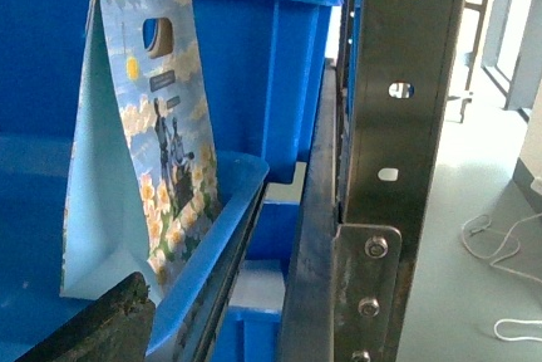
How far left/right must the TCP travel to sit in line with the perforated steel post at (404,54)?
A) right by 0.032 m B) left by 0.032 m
A) right by 0.032 m
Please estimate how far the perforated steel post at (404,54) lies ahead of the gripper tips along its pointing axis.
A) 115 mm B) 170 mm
B) 170 mm
